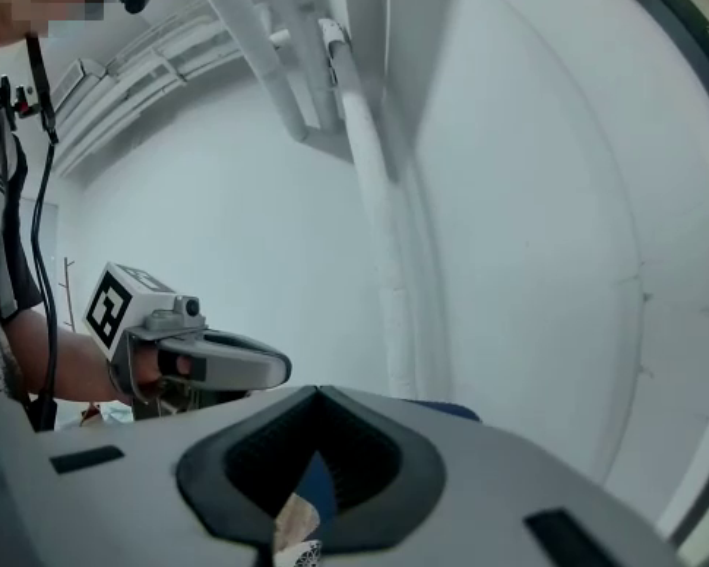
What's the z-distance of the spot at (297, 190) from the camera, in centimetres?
117.9 centimetres
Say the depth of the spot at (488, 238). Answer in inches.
18.2 inches
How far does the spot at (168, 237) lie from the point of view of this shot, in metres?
1.195 metres
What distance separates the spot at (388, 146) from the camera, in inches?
44.7 inches
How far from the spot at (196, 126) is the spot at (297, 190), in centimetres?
107.5 centimetres
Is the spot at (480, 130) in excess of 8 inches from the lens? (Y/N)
Y
